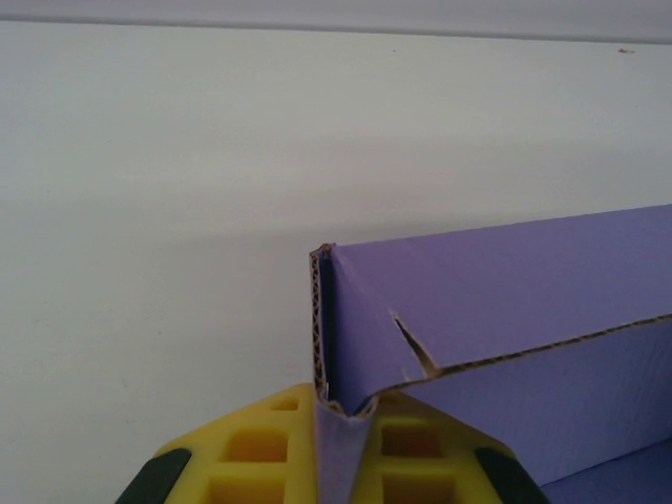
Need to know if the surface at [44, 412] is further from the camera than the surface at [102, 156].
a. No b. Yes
a. No
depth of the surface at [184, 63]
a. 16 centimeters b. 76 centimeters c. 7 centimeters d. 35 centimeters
d. 35 centimeters
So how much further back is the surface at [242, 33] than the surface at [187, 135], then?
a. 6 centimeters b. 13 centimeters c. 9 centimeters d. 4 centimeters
c. 9 centimeters
